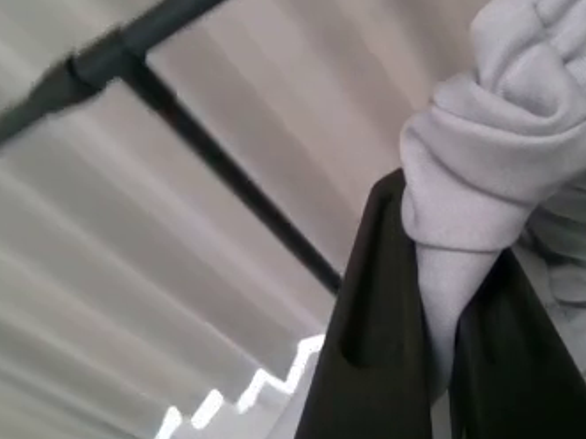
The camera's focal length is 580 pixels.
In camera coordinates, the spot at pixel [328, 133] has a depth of 1.22 m.
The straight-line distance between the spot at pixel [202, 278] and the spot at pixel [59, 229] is 0.35 m.
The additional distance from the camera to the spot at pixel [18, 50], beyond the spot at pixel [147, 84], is 0.62 m.
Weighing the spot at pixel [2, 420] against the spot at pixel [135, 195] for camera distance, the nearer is the spot at pixel [135, 195].
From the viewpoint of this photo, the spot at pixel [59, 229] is 1.37 m away.
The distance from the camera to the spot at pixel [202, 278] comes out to 1.51 m.
